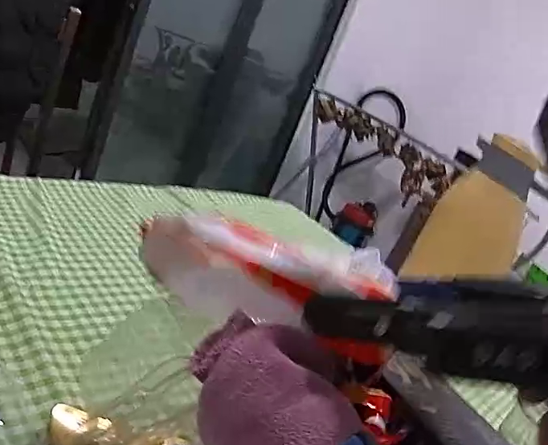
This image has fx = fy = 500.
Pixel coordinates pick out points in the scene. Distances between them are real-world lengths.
Going straight from the spot at pixel (294,277) to the spot at pixel (96,227) covers 40.0 centimetres.
Of the spot at pixel (284,181) and the spot at pixel (190,107), the one nearer the lens is the spot at pixel (190,107).
The depth of the spot at pixel (189,110) minus the depth of the spot at pixel (294,277) comes out to 222.2 centimetres.
distance from the spot at pixel (189,110) to the spot at pixel (323,241) is roughly 174.7 centimetres
The spot at pixel (323,241) is farther from the camera than the spot at pixel (6,256) by 45.8 centimetres.
Relative to the camera, the spot at pixel (96,227) sits at a depth of 55.0 centimetres.
Going straight from the spot at pixel (284,181) to the spot at pixel (6,256) covers 275.1 centimetres.
